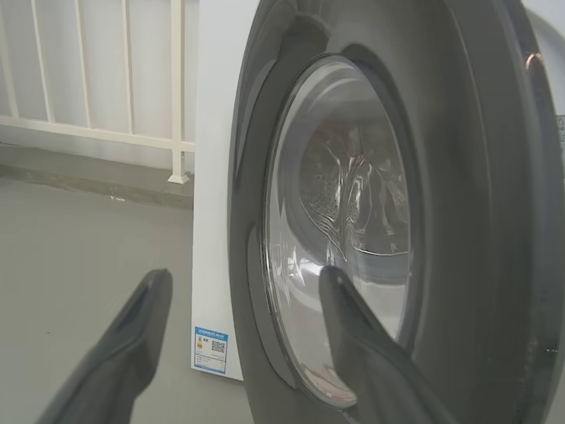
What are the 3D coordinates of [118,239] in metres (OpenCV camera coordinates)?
(-0.494, 0.081, 1.069)

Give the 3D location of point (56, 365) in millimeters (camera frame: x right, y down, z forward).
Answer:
(-435, 295, 646)

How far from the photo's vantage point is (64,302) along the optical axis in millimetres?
797

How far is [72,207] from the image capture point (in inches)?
46.77

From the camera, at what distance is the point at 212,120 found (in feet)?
1.634

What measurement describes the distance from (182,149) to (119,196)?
0.291m

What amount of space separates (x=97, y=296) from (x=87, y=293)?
0.091 feet

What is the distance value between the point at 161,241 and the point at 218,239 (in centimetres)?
60.6

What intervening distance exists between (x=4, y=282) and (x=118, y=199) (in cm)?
54.1

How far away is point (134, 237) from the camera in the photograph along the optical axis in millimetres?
1093

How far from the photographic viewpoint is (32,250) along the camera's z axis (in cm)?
94.1

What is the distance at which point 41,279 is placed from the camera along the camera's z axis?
84.6 cm

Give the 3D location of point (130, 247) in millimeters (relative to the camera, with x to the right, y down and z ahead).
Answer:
(-446, 104, 1043)

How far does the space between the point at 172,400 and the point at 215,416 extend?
8.5cm

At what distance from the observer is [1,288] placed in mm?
793

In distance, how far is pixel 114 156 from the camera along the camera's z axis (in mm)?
1498

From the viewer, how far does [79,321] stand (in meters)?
0.753

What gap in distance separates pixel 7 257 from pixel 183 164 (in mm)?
676
